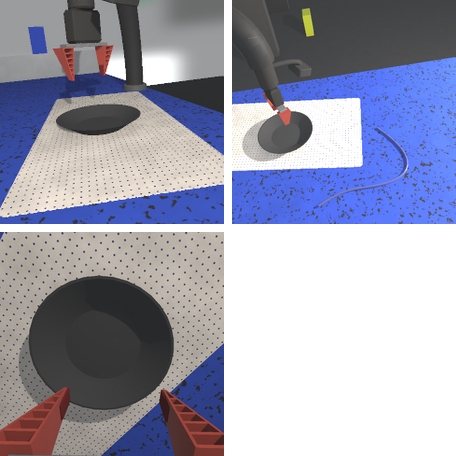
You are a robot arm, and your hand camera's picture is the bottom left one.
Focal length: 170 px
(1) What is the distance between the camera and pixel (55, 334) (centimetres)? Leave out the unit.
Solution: 22.9
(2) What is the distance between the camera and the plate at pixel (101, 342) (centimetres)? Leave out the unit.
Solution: 23.7
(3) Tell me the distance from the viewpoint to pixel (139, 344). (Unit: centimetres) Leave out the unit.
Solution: 23.6
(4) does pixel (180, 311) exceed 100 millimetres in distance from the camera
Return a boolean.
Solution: true
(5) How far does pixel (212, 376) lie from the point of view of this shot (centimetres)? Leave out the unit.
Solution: 25.6
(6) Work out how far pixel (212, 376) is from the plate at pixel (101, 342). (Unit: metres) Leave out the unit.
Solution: 0.174
